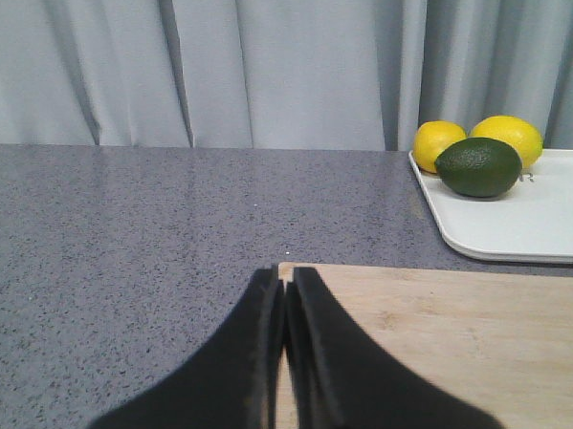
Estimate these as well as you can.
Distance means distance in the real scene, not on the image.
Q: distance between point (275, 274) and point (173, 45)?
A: 58.0 centimeters
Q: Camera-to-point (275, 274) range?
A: 11.7 centimeters
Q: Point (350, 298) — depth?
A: 34.5 centimeters
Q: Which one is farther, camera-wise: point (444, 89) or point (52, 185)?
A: Point (444, 89)
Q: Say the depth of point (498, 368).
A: 28.9 centimeters
